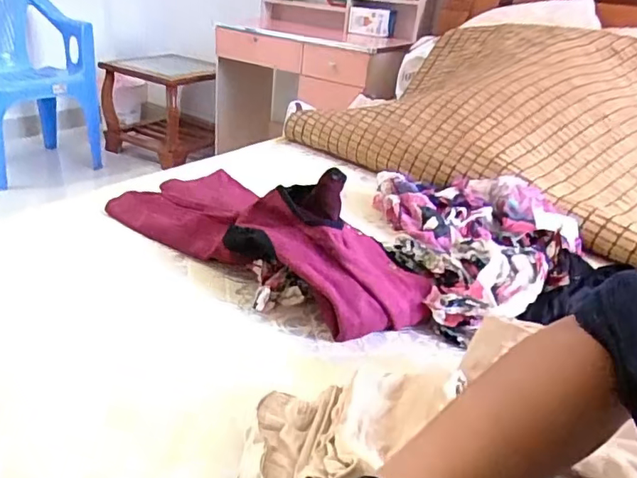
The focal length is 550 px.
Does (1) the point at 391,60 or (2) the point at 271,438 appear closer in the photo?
(2) the point at 271,438

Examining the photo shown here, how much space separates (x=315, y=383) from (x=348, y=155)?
2.400 feet

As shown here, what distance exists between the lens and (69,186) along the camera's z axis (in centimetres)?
250.5

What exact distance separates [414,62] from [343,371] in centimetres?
119.7

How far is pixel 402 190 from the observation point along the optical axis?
1.031 meters

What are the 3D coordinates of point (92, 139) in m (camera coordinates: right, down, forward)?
(-1.069, -0.470, 2.550)

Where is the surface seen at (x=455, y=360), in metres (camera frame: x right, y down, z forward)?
(0.170, 0.152, 0.707)

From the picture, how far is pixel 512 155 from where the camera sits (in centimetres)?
111.4

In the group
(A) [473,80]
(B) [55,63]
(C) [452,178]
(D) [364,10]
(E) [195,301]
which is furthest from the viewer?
(B) [55,63]

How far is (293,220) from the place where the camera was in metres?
0.743

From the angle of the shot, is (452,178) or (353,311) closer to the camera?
(353,311)

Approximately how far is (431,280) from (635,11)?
5.140 ft

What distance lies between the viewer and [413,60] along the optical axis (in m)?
1.641

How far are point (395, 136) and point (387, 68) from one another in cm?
87.9

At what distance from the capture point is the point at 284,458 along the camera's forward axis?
0.479m

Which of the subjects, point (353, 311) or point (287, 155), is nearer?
point (353, 311)

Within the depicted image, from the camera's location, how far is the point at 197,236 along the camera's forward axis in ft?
2.734

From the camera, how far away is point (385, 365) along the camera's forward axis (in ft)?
2.300

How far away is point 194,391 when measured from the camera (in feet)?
2.447

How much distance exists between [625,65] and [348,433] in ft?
4.579

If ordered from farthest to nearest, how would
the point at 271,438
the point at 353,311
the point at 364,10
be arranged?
the point at 364,10
the point at 353,311
the point at 271,438

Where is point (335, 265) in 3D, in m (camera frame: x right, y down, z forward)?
(0.021, 0.033, 0.692)

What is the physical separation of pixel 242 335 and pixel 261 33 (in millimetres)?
1699
